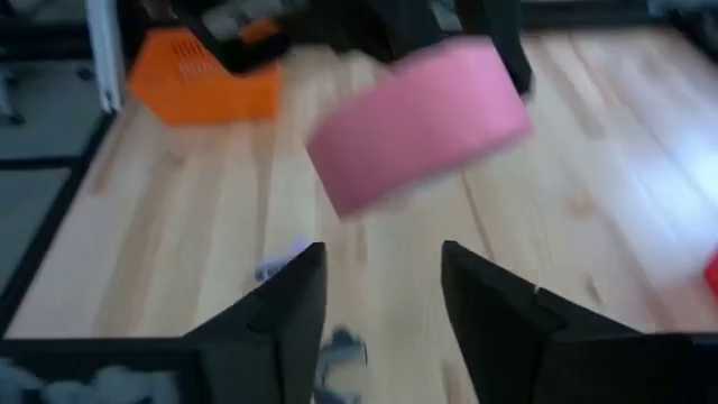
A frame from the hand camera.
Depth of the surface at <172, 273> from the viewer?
11.8 in
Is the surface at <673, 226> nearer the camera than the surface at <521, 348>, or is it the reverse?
the surface at <521, 348>
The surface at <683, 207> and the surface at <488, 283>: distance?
14.3 in
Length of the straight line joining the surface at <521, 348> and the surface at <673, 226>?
13.7 in
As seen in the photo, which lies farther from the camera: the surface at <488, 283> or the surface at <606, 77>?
the surface at <606, 77>
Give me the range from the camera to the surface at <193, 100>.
14.9 in
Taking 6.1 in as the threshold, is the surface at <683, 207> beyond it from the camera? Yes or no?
yes
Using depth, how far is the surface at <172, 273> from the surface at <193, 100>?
7.2 in
